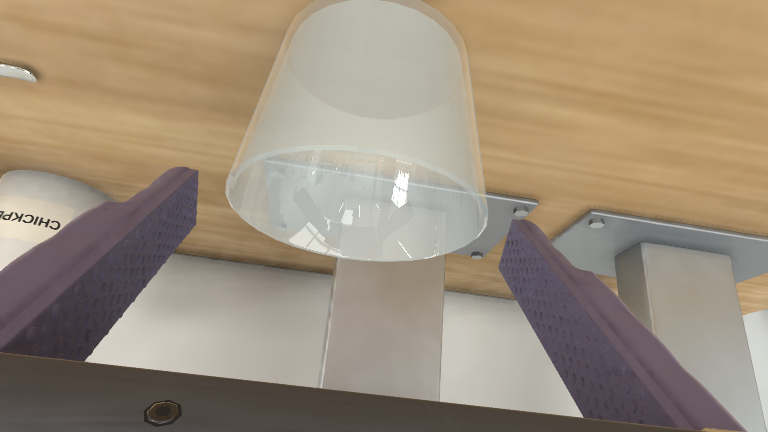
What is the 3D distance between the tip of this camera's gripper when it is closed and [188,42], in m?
0.13

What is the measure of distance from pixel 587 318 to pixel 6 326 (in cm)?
13.7

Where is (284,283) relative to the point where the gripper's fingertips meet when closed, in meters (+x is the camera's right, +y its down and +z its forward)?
(-0.100, 0.073, 0.350)

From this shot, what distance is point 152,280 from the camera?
536 mm

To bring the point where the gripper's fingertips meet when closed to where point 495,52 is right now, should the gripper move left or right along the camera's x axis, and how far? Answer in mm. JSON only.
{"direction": "right", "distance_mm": 65}

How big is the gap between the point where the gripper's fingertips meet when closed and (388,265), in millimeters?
154

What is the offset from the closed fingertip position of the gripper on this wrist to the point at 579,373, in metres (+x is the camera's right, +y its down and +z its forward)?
(0.067, 0.042, -0.067)

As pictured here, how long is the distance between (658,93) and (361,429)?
9.81 inches

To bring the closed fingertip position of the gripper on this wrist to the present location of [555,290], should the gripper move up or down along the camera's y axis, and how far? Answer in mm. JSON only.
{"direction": "down", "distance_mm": 22}

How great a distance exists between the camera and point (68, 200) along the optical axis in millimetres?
400

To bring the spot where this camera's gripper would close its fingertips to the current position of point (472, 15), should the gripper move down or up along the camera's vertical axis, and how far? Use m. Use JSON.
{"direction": "up", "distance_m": 0.090}

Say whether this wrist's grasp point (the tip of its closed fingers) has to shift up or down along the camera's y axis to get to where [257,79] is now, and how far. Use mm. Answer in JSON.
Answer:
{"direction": "up", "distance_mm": 77}

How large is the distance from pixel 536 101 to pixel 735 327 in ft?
0.87

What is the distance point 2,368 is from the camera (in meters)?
0.07

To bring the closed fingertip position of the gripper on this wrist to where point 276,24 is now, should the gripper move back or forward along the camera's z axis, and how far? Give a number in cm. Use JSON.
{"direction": "forward", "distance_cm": 2.6}

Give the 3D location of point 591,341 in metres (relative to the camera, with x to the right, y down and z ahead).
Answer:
(0.057, 0.035, 0.137)

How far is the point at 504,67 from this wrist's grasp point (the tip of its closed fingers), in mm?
110

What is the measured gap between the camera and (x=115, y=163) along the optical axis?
1.232 ft

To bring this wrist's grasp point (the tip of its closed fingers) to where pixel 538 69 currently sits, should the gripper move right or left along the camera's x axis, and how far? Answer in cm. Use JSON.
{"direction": "right", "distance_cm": 8.8}

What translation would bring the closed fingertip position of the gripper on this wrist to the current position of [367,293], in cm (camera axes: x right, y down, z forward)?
(0.0, 5.2, 13.9)
